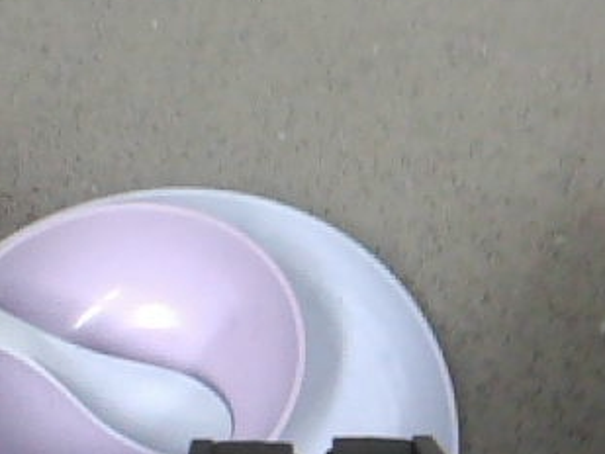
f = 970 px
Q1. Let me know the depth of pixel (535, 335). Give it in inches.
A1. 16.6 inches

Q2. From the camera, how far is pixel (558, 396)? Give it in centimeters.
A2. 40.3 centimeters

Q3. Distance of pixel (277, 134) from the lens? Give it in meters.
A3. 0.490 meters

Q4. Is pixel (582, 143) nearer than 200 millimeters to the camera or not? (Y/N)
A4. N

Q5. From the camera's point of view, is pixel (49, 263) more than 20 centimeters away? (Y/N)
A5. Y

